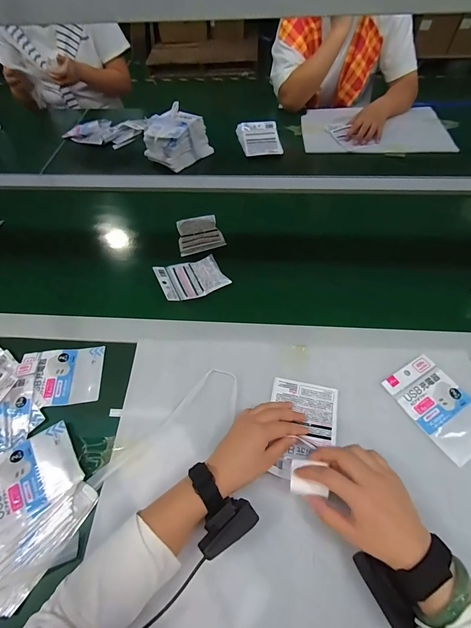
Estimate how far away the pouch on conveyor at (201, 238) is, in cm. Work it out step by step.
Edges: (178, 244), (221, 233)
Actual size ≈ 10.0 cm
Size in the image = √((221 - 178)² + (244 - 233)²) = 44 px
Focal length ≈ 310 px
Depth = focal length × actual size / size in the image = 310 × 10.0 / 44 = 70.5 cm
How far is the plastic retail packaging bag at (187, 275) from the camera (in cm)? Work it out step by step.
Edges: (164, 295), (231, 280)
Actual size ≈ 13.7 cm
Size in the image = √((231 - 164)² + (295 - 280)²) = 69 px
Depth = focal length × actual size / size in the image = 310 × 13.7 / 69 = 61.6 cm
